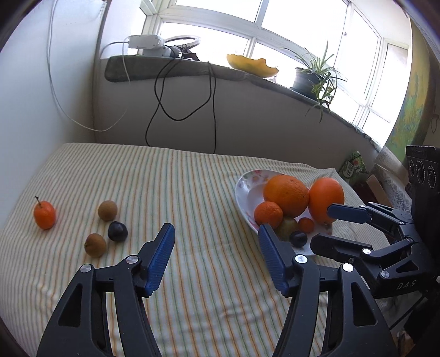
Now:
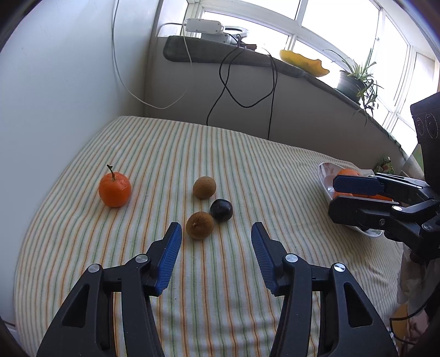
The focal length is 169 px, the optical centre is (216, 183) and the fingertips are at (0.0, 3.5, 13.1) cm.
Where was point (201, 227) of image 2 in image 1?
[91, 248]
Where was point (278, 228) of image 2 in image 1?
[175, 250]
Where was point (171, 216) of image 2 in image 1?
[79, 236]
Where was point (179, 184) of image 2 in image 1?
[91, 208]
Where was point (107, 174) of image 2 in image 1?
[37, 203]
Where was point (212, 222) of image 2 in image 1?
[104, 242]
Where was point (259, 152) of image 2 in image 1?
[179, 168]
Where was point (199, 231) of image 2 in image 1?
[91, 250]
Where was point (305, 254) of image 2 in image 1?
[200, 277]
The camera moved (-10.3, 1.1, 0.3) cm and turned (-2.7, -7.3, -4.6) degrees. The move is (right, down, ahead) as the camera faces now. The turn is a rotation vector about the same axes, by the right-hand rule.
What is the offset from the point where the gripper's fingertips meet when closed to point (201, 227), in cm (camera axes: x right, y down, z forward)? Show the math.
Match in image 1: (91, 248)
Lens distortion: too large to triangulate
Depth: about 14.7 cm
Right of the camera: about -1.4 cm
Down from the camera: about 4.0 cm
Offset = (right, down, depth) - fingertips = (-1.4, 4.0, 14.7) - (0.0, 3.5, 13.1) = (-1.4, 0.5, 1.6) cm
Would the fingertips close on that exact spot? maybe
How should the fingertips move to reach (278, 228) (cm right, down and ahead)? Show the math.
Match in image 1: (175, 250)
Lens distortion: too large to triangulate
Depth: about 18.4 cm
Right of the camera: about 7.3 cm
Down from the camera: about 5.4 cm
Offset = (right, down, depth) - fingertips = (7.3, 5.4, 18.4) - (0.0, 3.5, 13.1) = (7.3, 1.9, 5.3) cm
Would the fingertips close on that exact spot? no
